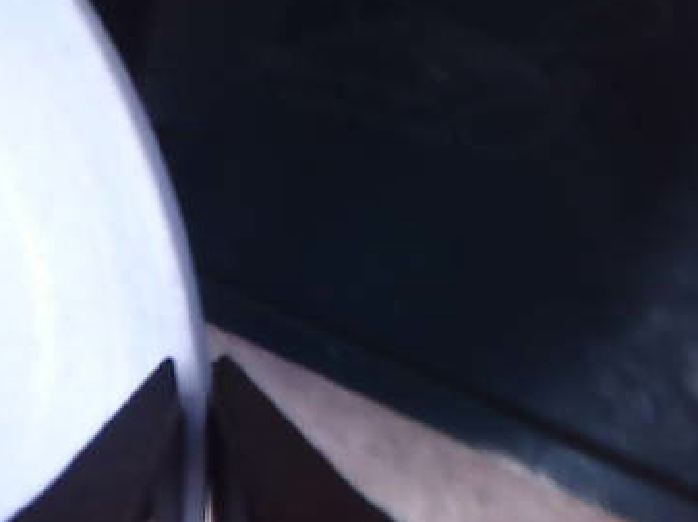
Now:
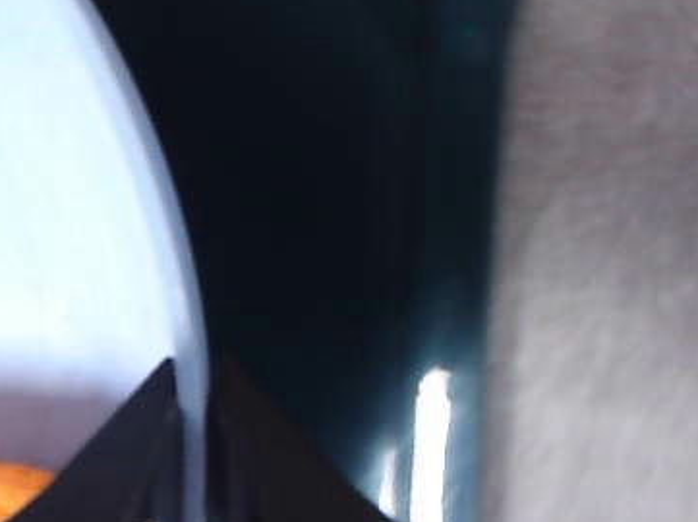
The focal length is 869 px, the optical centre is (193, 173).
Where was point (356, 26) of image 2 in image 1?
out of view
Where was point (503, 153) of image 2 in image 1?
out of view
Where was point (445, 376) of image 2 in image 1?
out of view
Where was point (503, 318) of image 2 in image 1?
out of view
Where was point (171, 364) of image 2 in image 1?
on the gripper
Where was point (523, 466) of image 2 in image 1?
out of view
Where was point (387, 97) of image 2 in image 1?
out of view
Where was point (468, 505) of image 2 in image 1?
out of view
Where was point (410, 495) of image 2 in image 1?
out of view
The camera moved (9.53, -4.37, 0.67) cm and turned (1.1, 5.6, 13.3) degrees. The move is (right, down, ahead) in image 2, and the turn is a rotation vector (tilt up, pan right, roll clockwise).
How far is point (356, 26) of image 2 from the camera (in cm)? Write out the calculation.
Match in image 1: out of view, so can't triangulate
Estimated depth ≈ 15.4 cm
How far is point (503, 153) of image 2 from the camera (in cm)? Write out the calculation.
Match in image 1: out of view, so can't triangulate
Estimated depth ≈ 14.1 cm
